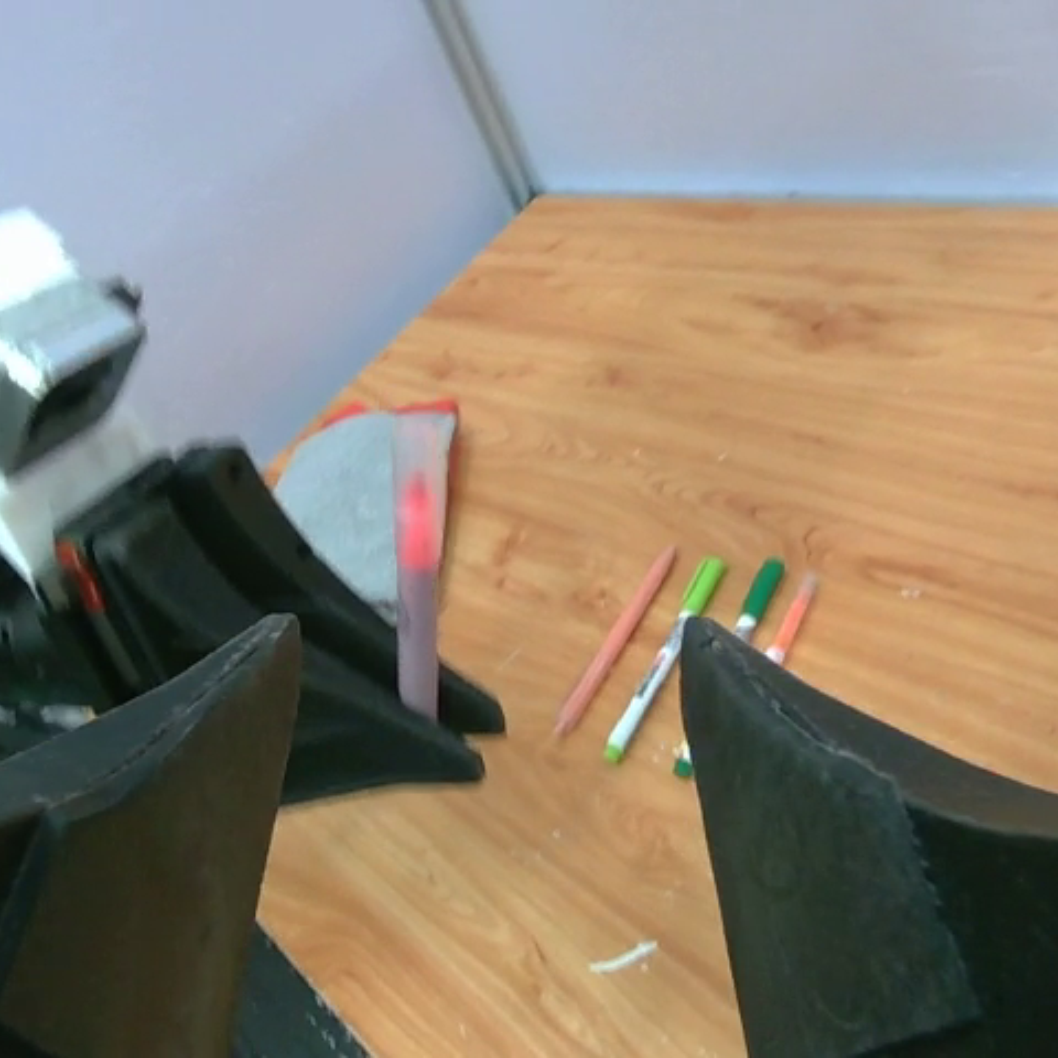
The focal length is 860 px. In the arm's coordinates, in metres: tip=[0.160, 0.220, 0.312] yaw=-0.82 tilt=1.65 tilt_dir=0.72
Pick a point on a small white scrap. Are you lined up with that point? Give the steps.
Small white scrap: at (642, 948)
Where the gripper would land if it went straight down: below the image
Offset right in the image: about -0.049 m
Offset up in the image: about 0.052 m
Image right, in the arm's axes = (cos(yaw), sin(yaw)) = (cos(-0.82), sin(-0.82)) = (0.682, -0.731)
Image up, in the arm's axes = (-sin(yaw), cos(yaw)) = (0.731, 0.682)
Move = offset right * image right + offset up * image up = -0.049 * (0.682, -0.731) + 0.052 * (0.731, 0.682) = (0.005, 0.071) m
Goal = tip + move = (0.160, 0.220) + (0.005, 0.071) = (0.165, 0.291) m
Distance to move = sqrt(0.005^2 + 0.071^2) = 0.071 m
Lined up (within 0.02 m)? 0.071 >= 0.02, so no
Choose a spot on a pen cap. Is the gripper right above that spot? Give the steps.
Pen cap: at (710, 571)
Where the gripper would land if it went straight down: below the image
Offset right in the image: about 0.022 m
Offset up in the image: about 0.254 m
Image right, in the arm's axes = (cos(yaw), sin(yaw)) = (cos(-0.82), sin(-0.82)) = (0.682, -0.731)
Image up, in the arm's axes = (-sin(yaw), cos(yaw)) = (0.731, 0.682)
Move = offset right * image right + offset up * image up = 0.022 * (0.682, -0.731) + 0.254 * (0.731, 0.682) = (0.201, 0.157) m
Goal = tip + move = (0.160, 0.220) + (0.201, 0.157) = (0.361, 0.377) m
Distance to move = sqrt(0.201^2 + 0.157^2) = 0.255 m
Lined up (within 0.02 m)? 0.255 >= 0.02, so no
